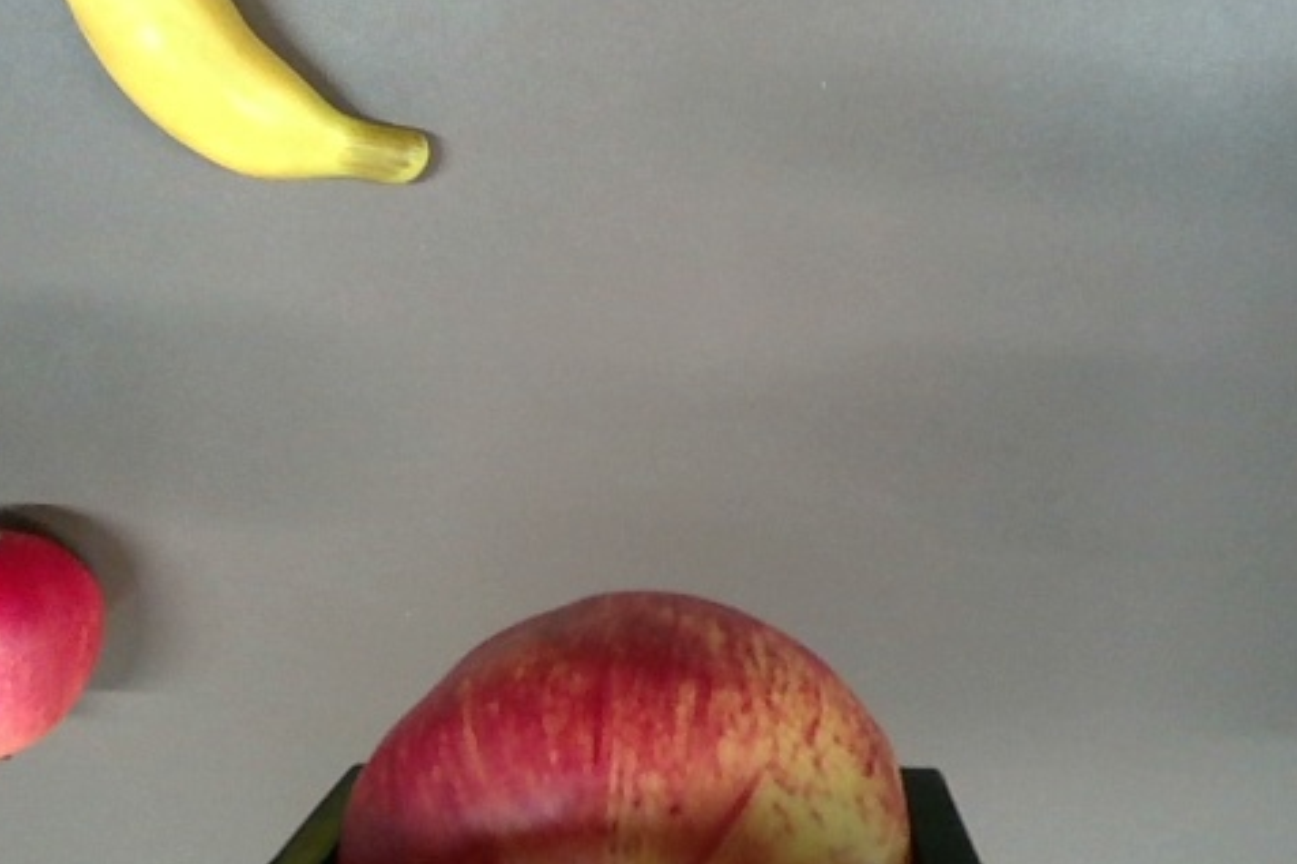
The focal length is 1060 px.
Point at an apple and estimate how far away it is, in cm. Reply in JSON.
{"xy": [625, 854], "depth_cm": 11.6}
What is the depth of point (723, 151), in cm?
34.3
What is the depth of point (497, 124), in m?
0.337
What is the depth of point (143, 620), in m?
0.396
